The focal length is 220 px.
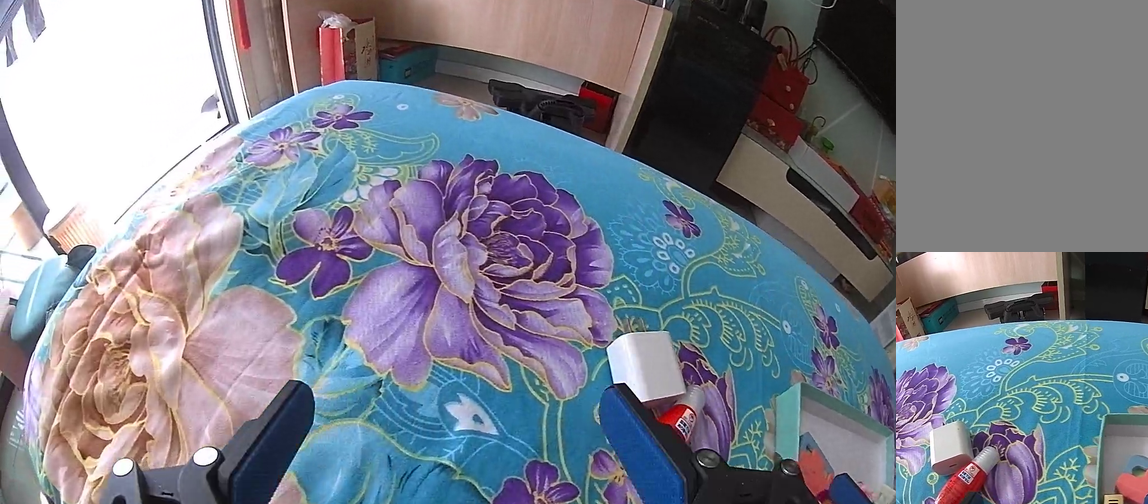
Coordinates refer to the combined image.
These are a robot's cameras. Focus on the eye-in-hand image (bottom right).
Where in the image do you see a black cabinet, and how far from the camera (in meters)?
(1114,267), 0.990 meters

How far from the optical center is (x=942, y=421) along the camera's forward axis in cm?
25.5

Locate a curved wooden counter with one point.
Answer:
(976, 257)

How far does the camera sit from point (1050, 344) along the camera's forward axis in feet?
1.048

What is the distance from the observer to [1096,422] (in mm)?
211

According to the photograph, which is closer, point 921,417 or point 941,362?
point 921,417

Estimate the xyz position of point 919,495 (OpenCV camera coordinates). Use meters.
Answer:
(-0.110, 0.109, 0.186)

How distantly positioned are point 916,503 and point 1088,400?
0.213m

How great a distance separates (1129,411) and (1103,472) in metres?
0.078

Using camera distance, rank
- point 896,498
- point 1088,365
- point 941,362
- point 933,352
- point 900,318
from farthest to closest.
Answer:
point 900,318 → point 933,352 → point 941,362 → point 1088,365 → point 896,498

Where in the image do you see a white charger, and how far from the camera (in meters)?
[951,451], 0.194 meters

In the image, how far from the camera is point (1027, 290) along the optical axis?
4.980ft

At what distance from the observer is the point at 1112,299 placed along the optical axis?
1105mm

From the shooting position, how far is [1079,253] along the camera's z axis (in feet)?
4.028

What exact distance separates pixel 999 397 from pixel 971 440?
0.204 feet

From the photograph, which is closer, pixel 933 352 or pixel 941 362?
pixel 941 362

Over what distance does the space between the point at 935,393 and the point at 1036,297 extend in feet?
3.637

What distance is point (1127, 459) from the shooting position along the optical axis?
17.2 centimetres

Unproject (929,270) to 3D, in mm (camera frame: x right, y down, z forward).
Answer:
(-676, -798, 1367)

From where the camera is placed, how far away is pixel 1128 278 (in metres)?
1.002
